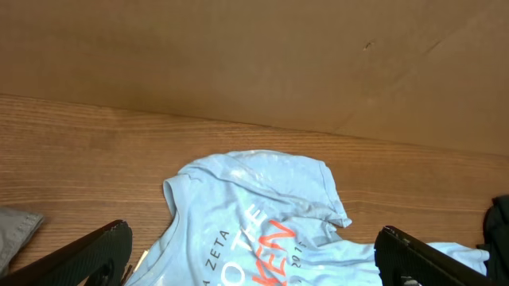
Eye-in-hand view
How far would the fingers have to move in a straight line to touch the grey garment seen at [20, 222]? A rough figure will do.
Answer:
32 cm
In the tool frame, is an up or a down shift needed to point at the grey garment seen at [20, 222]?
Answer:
Down
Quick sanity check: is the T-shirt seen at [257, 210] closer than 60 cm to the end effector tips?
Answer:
Yes
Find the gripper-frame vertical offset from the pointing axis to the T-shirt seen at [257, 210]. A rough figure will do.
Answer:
Down 22 cm
